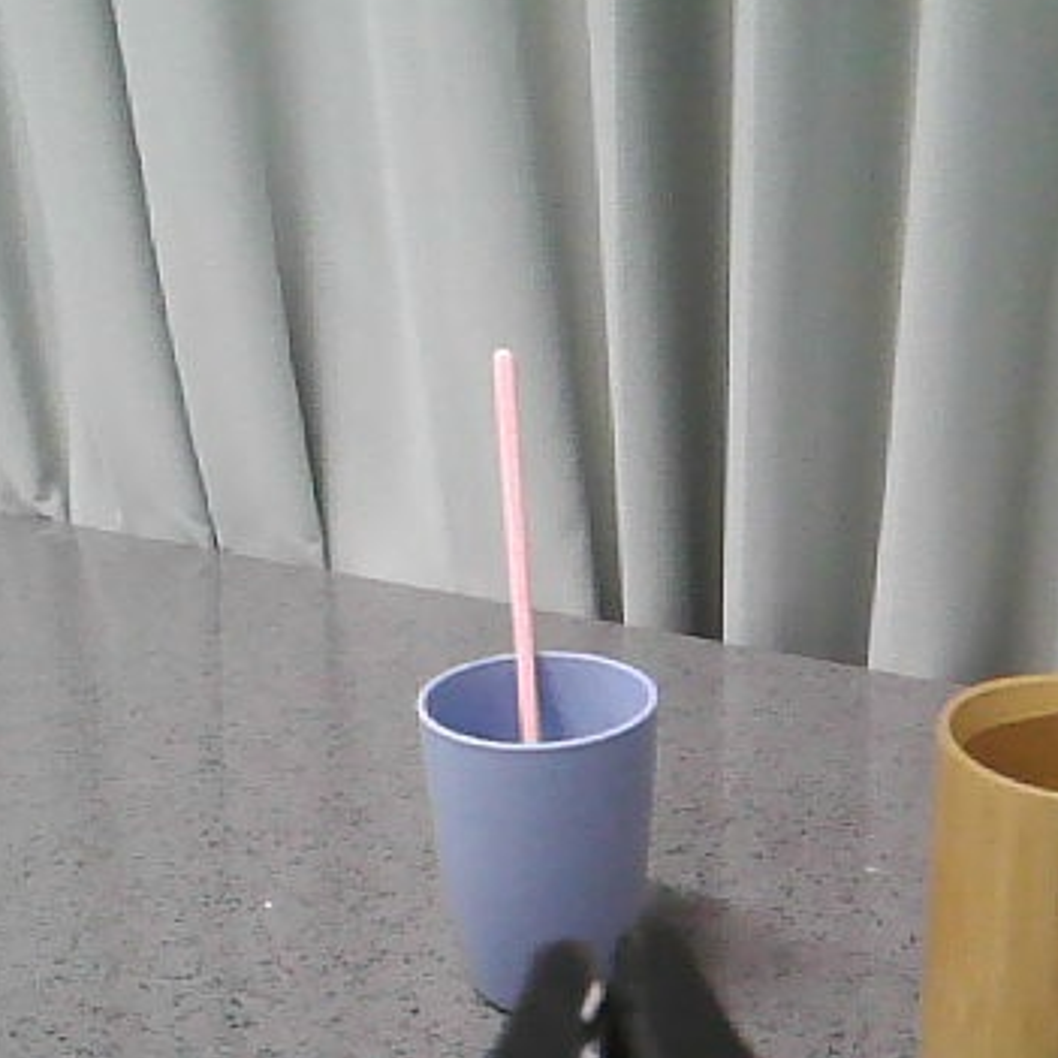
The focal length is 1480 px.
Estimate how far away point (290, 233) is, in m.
0.893
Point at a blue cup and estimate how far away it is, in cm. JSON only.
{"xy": [538, 824], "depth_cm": 45.0}
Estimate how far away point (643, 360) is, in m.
0.789
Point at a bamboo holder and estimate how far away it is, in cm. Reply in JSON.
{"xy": [1047, 993], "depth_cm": 36.8}
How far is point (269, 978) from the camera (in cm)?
51.6
